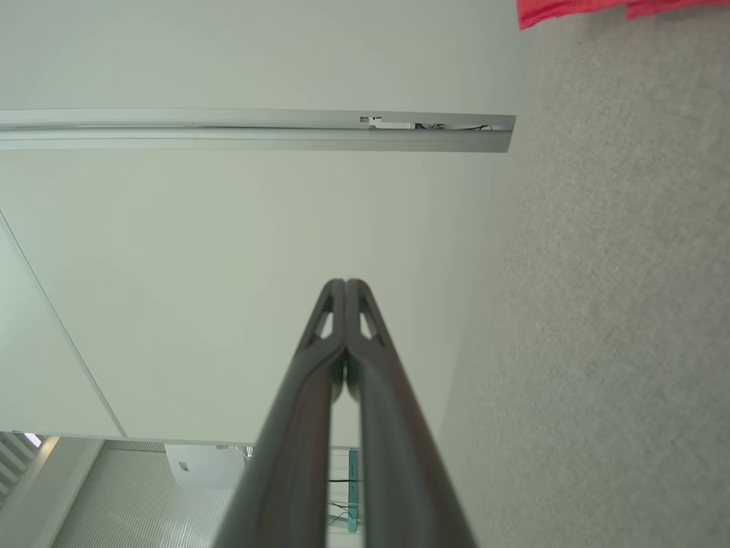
what depth is the spot at pixel 177,184 at
A: 231.9 centimeters
B: 128.4 centimeters
C: 71.2 centimeters
D: 39.4 centimeters
-> C
Give me the range from the camera to the spot at pixel 27,27.
A: 111.1 centimeters
B: 54.6 centimeters
-> B
Distance between the spot at pixel 306,238 and the spot at pixel 27,27 please
A: 16.9 centimeters
B: 31.3 centimeters
C: 9.2 centimeters
D: 57.8 centimeters
-> D
